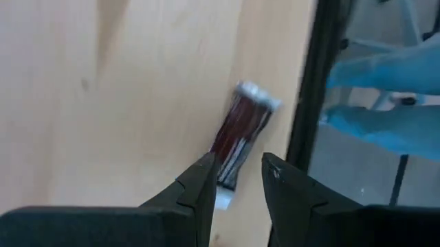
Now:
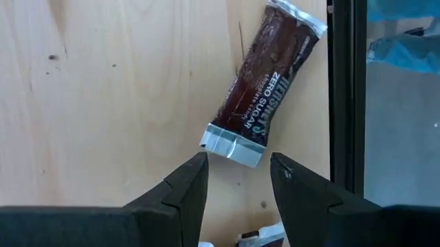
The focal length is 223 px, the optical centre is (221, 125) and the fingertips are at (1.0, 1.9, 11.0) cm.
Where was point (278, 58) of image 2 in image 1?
[244, 127]
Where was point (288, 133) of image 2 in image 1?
[249, 184]
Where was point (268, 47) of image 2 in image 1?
[238, 118]
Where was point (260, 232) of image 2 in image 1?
out of view
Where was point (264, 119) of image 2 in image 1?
[233, 172]
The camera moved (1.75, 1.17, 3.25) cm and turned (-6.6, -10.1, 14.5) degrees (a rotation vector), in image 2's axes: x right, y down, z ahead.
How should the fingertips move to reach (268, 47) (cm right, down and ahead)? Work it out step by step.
In image 1: (238, 118)
Lens distortion: small
Without the rotation = (238, 118) rotated by (6.6, 10.1, -14.5) degrees = (273, 82)
Shift in y = 82 - 47 = 35 px
Pixels from centre = 82 - 125 = -43 px
Depth = (focal length · move down - pixels from centre · move ahead) / shift = (223 · 1.17 - (-43) · 3.25) / 35 = (260.91 - (-139.75)) / 35 = 400.66 / 35 = 11.4 cm
Right of the camera = (x - centre x) · depth / focal length = (268 - 221) · 11.4 / 223 = 2.4 cm
Down from the camera = (y - centre y) · depth / focal length = (47 - 125) · 11.4 / 223 = -4.0 cm
Offset = (right, down, depth) - fingertips = (2.4, -4.0, 11.4) - (1.0, 1.9, 11.0) = (1.4, -5.9, 0.4) cm
Between the fingers? no
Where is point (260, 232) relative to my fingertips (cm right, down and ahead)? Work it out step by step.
In image 1: out of view, so can't triangulate
Estimated depth ≈ 12.0 cm
Right of the camera = (x - centre x) · depth / focal length = (260 - 221) · 12.0 / 223 = 2.1 cm
Down from the camera = (y - centre y) · depth / focal length = (232 - 125) · 12.0 / 223 = 5.8 cm
Offset = (right, down, depth) - fingertips = (2.1, 5.8, 12.0) - (1.0, 1.9, 11.0) = (1.1, 3.9, 1.0) cm
Between the fingers? no
